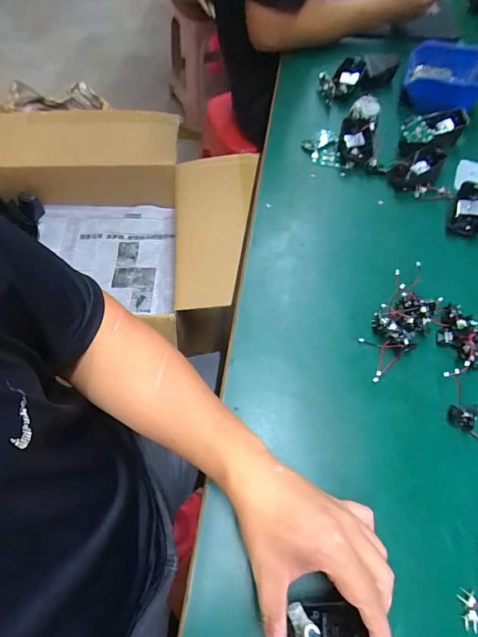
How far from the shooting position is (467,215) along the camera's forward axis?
50.2 centimetres

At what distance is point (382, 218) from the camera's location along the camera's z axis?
1.695 ft

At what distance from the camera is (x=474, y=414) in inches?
14.88

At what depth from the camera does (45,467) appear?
10.09 inches

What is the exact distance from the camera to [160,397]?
1.112 feet

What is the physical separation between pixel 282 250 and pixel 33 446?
366 millimetres

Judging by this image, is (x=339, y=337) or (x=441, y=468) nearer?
(x=441, y=468)

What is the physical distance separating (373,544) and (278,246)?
0.35 m

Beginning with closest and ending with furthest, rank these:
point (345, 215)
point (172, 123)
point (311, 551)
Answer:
point (311, 551) → point (345, 215) → point (172, 123)

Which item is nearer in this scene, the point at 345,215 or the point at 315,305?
the point at 315,305

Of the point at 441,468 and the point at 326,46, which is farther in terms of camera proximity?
the point at 326,46

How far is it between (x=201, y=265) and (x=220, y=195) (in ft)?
0.50

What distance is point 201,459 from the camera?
1.076 feet

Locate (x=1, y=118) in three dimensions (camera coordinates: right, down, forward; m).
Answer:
(-0.541, -0.457, 0.821)

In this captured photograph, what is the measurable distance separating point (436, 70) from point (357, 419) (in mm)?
587

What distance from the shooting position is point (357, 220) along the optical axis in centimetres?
50.8

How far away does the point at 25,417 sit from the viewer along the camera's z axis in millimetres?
231

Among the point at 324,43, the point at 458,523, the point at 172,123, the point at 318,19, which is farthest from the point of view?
the point at 172,123

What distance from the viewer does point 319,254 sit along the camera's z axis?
0.48m

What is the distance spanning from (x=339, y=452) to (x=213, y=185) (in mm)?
563

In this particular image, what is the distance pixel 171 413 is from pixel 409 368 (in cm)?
26.7

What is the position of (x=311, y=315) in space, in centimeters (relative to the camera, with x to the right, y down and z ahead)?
(8.9, -0.4, 45.2)

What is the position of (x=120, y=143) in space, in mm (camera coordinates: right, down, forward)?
(-267, -394, 821)
